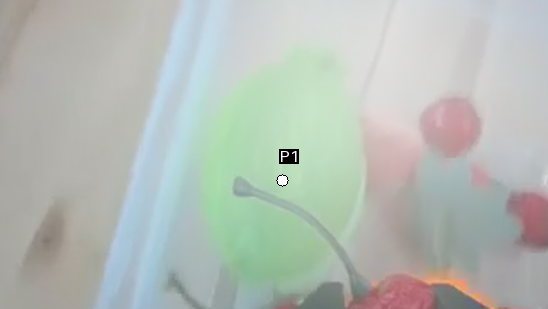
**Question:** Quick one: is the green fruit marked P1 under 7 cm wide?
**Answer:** Yes

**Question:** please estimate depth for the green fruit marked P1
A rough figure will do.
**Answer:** 15 cm

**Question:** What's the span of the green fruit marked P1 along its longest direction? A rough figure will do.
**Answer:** 7 cm

